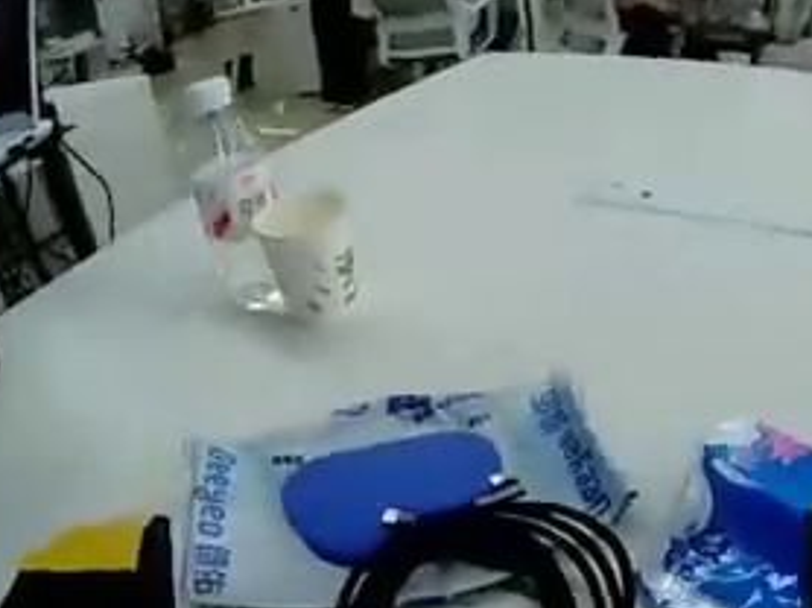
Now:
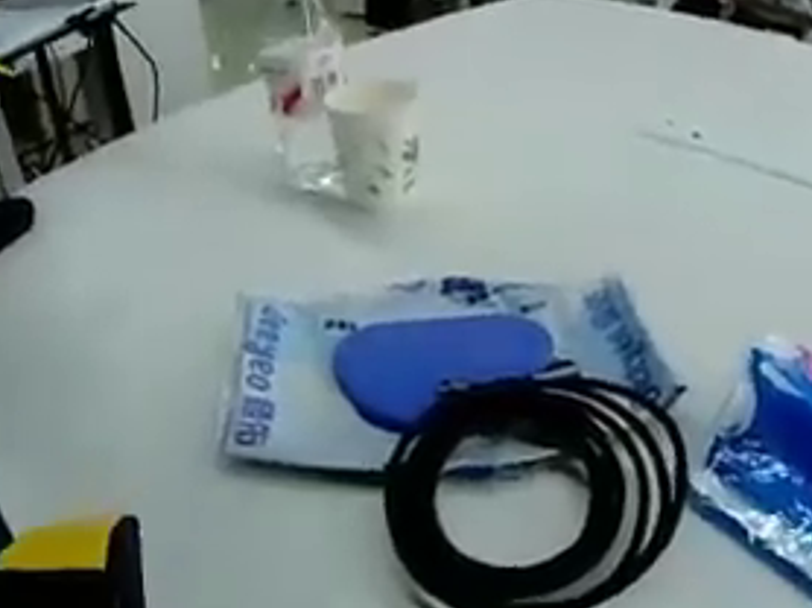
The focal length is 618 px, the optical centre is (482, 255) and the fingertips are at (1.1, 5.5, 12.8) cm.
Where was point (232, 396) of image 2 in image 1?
[186, 544]
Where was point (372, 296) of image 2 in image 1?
[317, 425]
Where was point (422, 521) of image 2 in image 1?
out of view
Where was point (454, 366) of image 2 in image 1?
[400, 493]
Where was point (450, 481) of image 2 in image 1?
out of view
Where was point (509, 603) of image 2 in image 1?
out of view
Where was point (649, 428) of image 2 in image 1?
[597, 543]
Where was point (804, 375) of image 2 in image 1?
[765, 457]
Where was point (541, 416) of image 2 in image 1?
[488, 540]
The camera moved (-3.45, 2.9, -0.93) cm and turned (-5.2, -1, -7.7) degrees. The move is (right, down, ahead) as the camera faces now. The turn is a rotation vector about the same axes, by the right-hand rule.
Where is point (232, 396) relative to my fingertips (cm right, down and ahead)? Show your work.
Same point in image 1: (186, 544)
Lens distortion: too large to triangulate
Estimated depth ≈ 26.9 cm
Right of the camera ≈ -11.8 cm
Down from the camera ≈ 6.6 cm
Offset = (right, down, depth) - fingertips = (-11.8, 6.6, 26.9) - (1.1, 5.5, 12.8) = (-12.9, 1.1, 14.1) cm
Is that point where the fingertips would close? no
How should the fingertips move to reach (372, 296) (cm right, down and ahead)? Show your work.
Same point in image 1: (317, 425)
Lens distortion: too large to triangulate
Estimated depth ≈ 34.8 cm
Right of the camera = (x - centre x) * depth / focal length = (372 - 482) * 34.8 / 618 = -6.2 cm
Down from the camera = (y - centre y) * depth / focal length = (296 - 255) * 34.8 / 618 = 2.3 cm
Offset = (right, down, depth) - fingertips = (-6.2, 2.3, 34.8) - (1.1, 5.5, 12.8) = (-7.3, -3.2, 22.0) cm
Is that point where the fingertips would close? no
